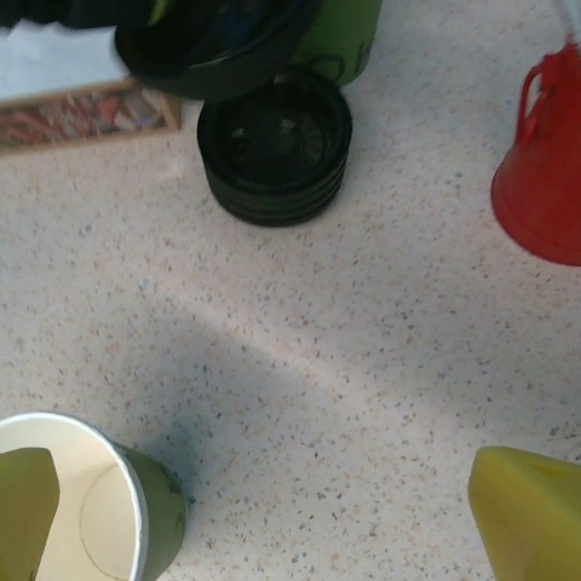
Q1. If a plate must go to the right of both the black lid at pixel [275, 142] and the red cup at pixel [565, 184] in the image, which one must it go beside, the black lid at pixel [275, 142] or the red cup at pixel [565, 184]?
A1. The red cup

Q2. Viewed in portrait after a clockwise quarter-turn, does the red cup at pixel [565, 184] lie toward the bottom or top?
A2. Bottom

